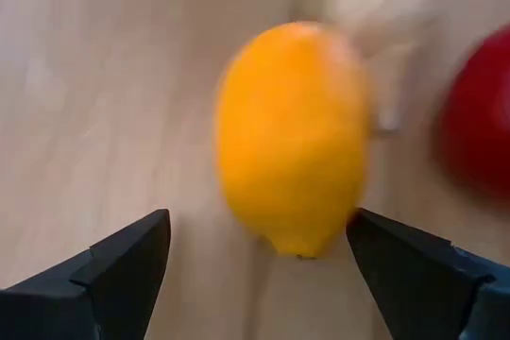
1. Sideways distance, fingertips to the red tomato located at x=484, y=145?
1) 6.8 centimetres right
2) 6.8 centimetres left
1
